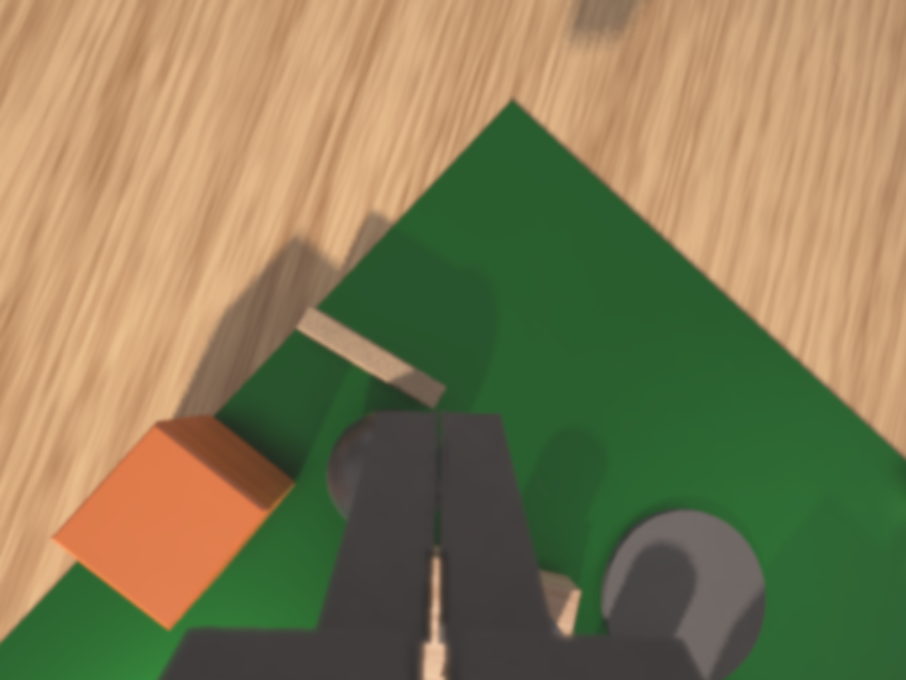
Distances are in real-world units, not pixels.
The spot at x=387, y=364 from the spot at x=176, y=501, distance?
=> 91 mm
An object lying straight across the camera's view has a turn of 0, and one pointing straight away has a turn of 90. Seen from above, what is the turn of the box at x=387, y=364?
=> 31 deg
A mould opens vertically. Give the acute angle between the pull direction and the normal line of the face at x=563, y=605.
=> 0 deg
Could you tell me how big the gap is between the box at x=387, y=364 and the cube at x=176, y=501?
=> 57 mm
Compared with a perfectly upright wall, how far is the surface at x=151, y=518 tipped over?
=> 90 deg
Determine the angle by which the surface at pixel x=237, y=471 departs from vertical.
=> 0 deg
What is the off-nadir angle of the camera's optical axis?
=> 10 deg
